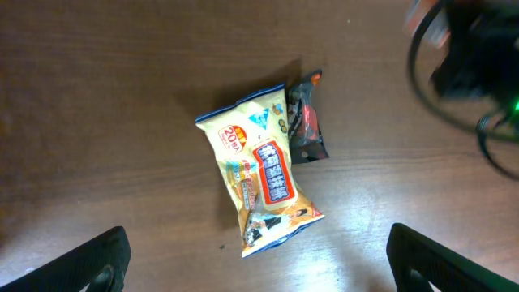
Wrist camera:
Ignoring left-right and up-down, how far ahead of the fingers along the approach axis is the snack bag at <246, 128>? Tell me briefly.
Roughly 0.262 meters.

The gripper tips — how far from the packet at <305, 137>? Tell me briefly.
About 0.300 meters.

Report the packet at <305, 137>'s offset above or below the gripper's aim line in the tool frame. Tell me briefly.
Move 0.085 meters down.

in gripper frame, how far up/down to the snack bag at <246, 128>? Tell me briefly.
You'd move 0.064 meters down.

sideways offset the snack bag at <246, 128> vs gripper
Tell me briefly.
Approximately 0.019 meters left.

